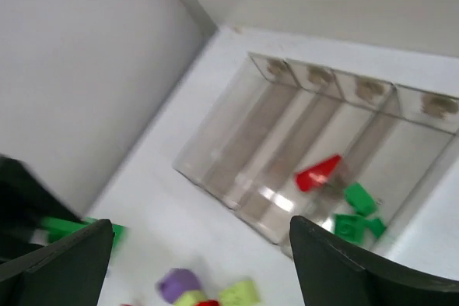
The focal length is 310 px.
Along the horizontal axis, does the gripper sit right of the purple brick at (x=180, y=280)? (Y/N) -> Y.
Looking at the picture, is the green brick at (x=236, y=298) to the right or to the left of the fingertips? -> Right.
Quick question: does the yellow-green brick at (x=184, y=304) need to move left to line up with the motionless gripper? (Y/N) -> N.
